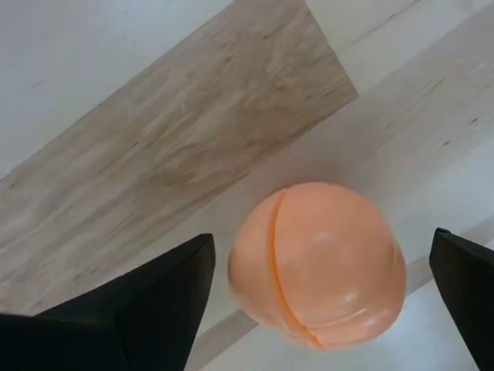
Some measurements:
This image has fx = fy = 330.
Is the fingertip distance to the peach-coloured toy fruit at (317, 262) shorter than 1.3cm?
no
